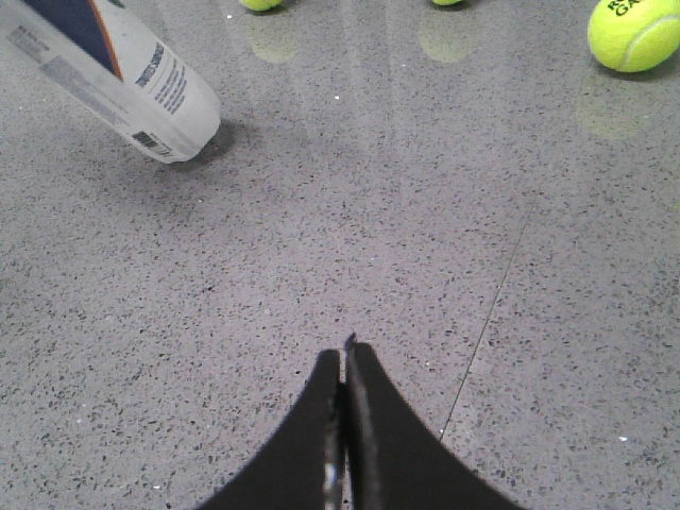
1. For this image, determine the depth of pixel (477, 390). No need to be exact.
I'd say 26 cm.
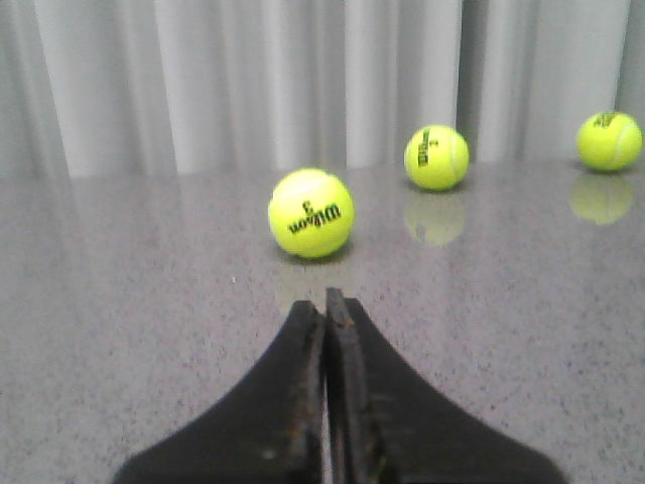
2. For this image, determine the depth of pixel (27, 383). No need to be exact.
I'd say 27 cm.
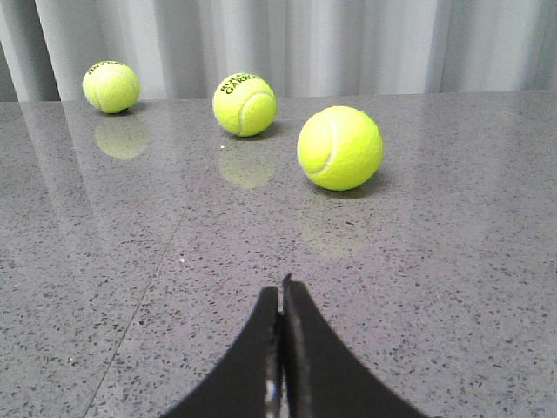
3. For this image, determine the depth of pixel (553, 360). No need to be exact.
I'd say 19 cm.
